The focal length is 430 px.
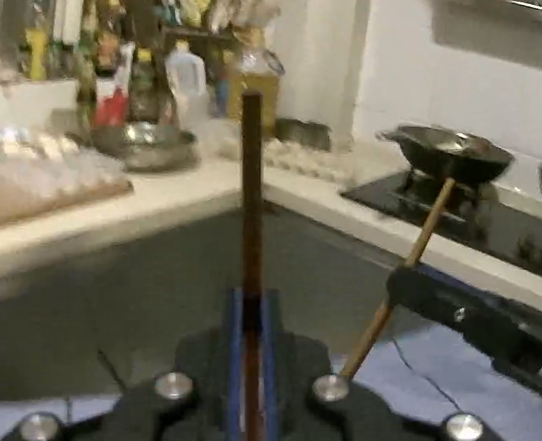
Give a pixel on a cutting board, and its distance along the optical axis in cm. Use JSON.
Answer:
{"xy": [10, 193], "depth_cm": 64.8}

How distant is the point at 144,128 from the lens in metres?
1.018

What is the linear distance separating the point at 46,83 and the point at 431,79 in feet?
3.617

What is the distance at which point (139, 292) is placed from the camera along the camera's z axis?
782 millimetres

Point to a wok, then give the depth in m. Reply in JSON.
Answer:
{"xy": [452, 153], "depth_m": 0.854}

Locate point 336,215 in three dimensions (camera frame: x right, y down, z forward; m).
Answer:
(0.135, -0.011, 0.884)

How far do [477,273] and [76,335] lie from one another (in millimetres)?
725

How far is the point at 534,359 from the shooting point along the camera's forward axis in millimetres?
117

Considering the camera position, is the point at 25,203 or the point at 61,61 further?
the point at 61,61

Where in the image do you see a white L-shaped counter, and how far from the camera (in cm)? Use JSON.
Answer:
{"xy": [103, 228], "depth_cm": 66.8}

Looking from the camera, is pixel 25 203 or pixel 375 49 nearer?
pixel 25 203

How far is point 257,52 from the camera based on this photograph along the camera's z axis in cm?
107.8

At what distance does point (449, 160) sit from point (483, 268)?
0.265m

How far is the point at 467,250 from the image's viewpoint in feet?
2.568

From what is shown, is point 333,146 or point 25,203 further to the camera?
point 333,146

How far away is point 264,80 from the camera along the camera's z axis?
1107mm

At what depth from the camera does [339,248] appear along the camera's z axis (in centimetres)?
90.4

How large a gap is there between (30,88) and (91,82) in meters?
0.176

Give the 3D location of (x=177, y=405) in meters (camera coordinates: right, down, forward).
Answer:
(-0.018, 0.036, 0.078)

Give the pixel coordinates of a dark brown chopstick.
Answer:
(251, 193)

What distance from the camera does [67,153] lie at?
2.526 feet
